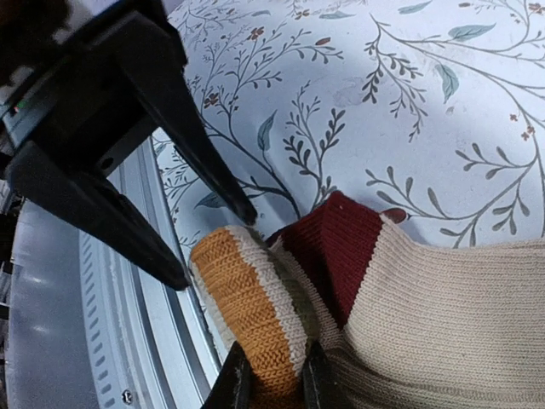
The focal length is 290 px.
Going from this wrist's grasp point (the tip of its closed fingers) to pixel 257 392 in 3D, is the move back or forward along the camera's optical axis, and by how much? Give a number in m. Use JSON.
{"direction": "back", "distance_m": 0.028}

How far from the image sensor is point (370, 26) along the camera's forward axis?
0.158m

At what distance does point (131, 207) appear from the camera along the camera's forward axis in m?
0.125

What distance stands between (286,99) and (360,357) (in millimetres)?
143

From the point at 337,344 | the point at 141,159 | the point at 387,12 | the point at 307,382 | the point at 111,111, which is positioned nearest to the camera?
the point at 307,382

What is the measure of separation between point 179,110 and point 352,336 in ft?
0.309

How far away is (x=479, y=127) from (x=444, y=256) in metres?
0.061

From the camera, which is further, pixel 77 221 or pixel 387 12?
pixel 387 12

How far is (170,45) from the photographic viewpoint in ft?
0.284

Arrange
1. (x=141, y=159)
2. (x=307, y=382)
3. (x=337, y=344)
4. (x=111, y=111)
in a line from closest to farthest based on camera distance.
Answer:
1. (x=307, y=382)
2. (x=337, y=344)
3. (x=111, y=111)
4. (x=141, y=159)

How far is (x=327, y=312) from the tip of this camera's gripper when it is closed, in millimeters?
22

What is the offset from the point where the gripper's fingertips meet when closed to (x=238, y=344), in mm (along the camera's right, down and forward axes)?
(-12, -10, -14)

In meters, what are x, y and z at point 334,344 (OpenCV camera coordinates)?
(0.021, 0.048, 0.090)

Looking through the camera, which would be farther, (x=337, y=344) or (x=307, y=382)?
(x=337, y=344)

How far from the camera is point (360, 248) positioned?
89 millimetres

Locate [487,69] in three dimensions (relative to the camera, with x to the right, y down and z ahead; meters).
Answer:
(0.105, -0.065, 0.106)

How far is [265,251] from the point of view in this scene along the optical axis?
91 millimetres

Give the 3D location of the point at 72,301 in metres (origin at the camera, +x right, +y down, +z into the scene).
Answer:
(-0.191, 0.094, 0.219)

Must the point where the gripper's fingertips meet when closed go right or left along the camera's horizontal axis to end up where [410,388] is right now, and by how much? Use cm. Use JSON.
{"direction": "right", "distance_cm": 4.2}

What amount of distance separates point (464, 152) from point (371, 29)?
10.7cm

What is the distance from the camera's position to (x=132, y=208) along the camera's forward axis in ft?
0.410

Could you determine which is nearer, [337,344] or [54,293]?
[337,344]

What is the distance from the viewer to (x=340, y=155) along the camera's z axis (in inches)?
5.26

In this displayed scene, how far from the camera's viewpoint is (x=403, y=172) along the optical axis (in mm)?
114

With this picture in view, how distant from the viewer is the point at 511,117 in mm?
94

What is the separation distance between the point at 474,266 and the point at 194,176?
0.165 metres
